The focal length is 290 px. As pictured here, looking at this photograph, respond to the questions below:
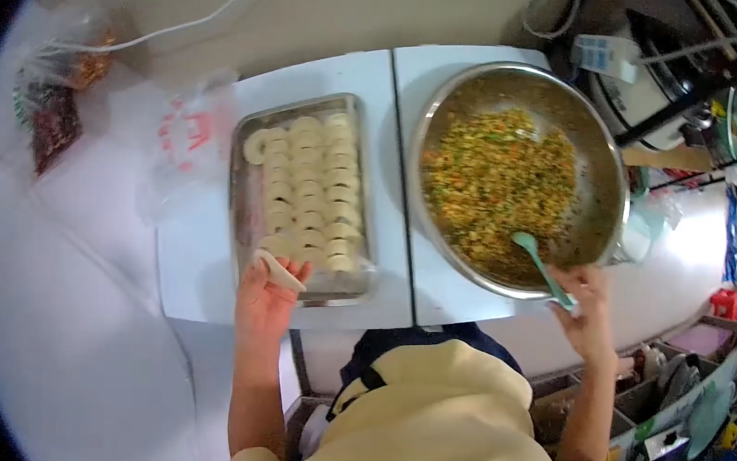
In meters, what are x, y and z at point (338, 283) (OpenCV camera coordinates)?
(-0.051, 0.088, 0.475)

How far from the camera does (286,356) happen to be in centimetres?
124.2

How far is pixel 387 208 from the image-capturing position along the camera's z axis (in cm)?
48.2

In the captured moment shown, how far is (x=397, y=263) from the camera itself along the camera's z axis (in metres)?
0.479

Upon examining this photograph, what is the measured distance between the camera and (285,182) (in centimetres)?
49.5

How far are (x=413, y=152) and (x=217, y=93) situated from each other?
476 millimetres

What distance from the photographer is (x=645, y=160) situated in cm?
36.2

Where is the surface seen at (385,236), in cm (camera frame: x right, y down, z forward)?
(2.8, 1.1, 48.9)

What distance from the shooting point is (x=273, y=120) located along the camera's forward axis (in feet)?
1.591

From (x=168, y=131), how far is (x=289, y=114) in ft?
1.012

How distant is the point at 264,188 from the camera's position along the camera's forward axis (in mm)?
501

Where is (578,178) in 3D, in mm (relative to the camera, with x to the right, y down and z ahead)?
(369, -93, 404)

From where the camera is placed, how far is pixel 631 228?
0.926 meters

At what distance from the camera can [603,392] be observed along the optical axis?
233 mm

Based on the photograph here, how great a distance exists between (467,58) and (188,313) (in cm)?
84.2

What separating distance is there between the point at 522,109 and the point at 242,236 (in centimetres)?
56.7

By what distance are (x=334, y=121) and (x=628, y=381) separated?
1.767m
